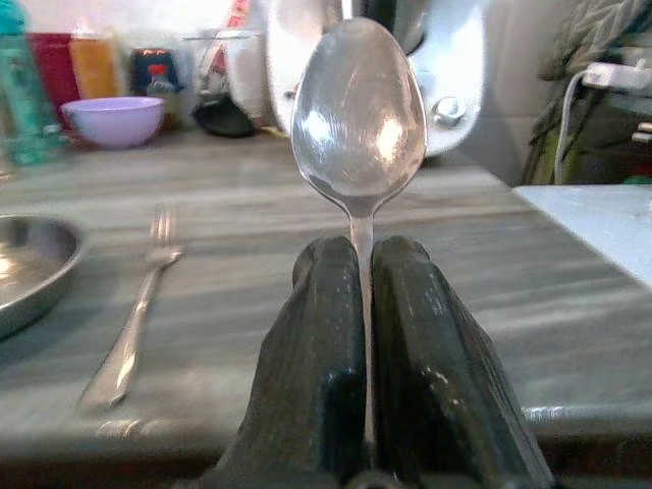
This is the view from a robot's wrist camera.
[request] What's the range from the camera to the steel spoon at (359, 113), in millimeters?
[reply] 122mm
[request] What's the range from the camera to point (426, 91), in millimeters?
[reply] 532mm
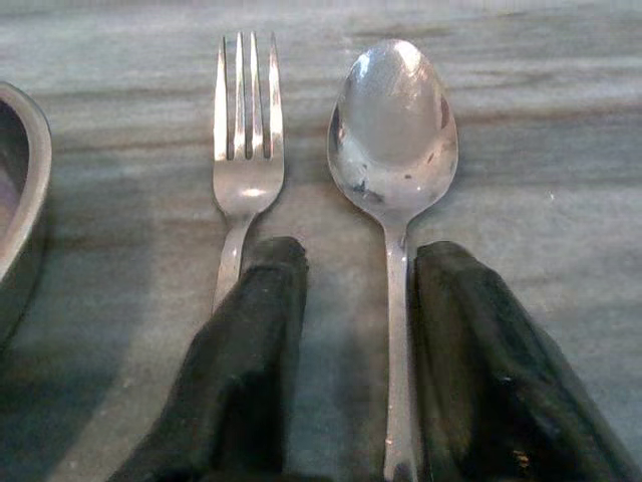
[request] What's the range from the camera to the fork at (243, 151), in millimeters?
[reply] 126mm
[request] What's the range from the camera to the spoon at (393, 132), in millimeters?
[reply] 125mm
